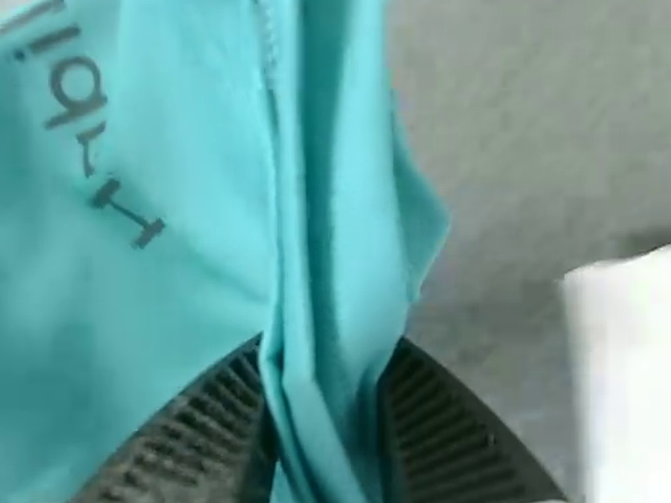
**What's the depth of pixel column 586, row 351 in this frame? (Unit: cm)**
Approximately 23.1 centimetres.

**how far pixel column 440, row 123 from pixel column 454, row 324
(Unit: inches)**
3.3 inches or so.

